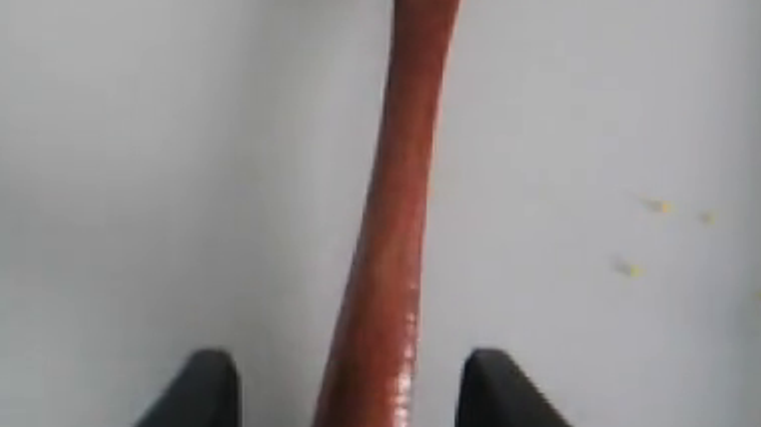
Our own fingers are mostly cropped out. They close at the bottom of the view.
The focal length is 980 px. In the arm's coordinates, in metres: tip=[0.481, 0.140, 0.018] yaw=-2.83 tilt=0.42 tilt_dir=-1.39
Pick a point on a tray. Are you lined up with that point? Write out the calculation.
Tray: at (23, 21)
Spot straight below the gripper: (353, 420)
Offset right in the image ≈ -0.047 m
Offset up in the image ≈ 0.052 m
Image right, in the arm's axes = (cos(yaw), sin(yaw)) = (cos(-2.83), sin(-2.83)) = (-0.952, -0.307)
Image up, in the arm's axes = (-sin(yaw), cos(yaw)) = (0.307, -0.952)
Move = offset right × image right + offset up × image up = -0.047 × (-0.952, -0.307) + 0.052 × (0.307, -0.952) = (0.061, -0.035) m
New position = tip + move = (0.481, 0.140) + (0.061, -0.035) = (0.542, 0.105) m
Length of the move = √(0.061² + (-0.035)²) = 0.070 m
Lined up (within 0.02 m)? 0.070 ≥ 0.02, so no
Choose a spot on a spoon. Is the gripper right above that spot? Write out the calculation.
Spoon: at (405, 179)
Spot straight below the gripper: (353, 420)
Offset right in the image ≈ 0.006 m
Offset up in the image ≈ 0.029 m
Image right, in the arm's axes = (cos(yaw), sin(yaw)) = (cos(-2.83), sin(-2.83)) = (-0.952, -0.307)
Image up, in the arm's axes = (-sin(yaw), cos(yaw)) = (0.307, -0.952)
Move = offset right × image right + offset up × image up = 0.006 × (-0.952, -0.307) + 0.029 × (0.307, -0.952) = (0.003, -0.029) m
New position = tip + move = (0.481, 0.140) + (0.003, -0.029) = (0.484, 0.111) m
Length of the move = √(0.003² + (-0.029)²) = 0.029 m
Lined up (within 0.02 m)? 0.029 ≥ 0.02, so no
